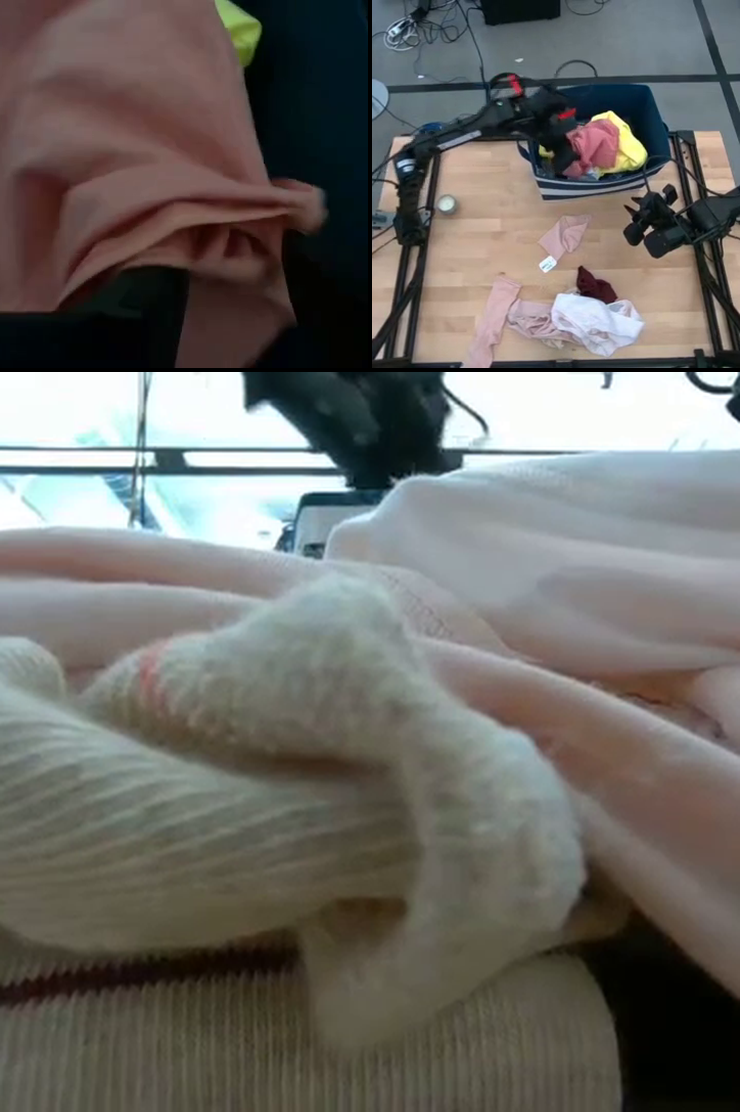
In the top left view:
How far into the scene is point x=314, y=255, counting from the camera? Answer in a sentence.
It's roughly 8.2 centimeters from the lens.
need distance point x=351, y=114 to point x=307, y=67
Tell me briefly.
Roughly 4.9 centimeters in a straight line.
Which would the camera see as farther away: point x=277, y=239 or point x=13, y=320? Tell me briefly.
Looks like point x=277, y=239.
Estimate the depth separation of point x=307, y=67 relative to point x=157, y=331. Tell me briefly.
Approximately 14.3 centimeters.
Guess how far point x=140, y=299 is from the lens. Tell me briefly.
Roughly 6.3 centimeters from the viewpoint.
What's the distance from my viewpoint to point x=351, y=114? Answer in a sentence.
Point x=351, y=114 sits about 17.8 centimeters away.
Estimate the true distance between point x=314, y=255 and point x=157, y=331. Answer in a sentence.
It's about 4.3 centimeters.
What distance is there between point x=277, y=239 and point x=140, y=299? Tell me briefly.
Just about 6.4 centimeters.
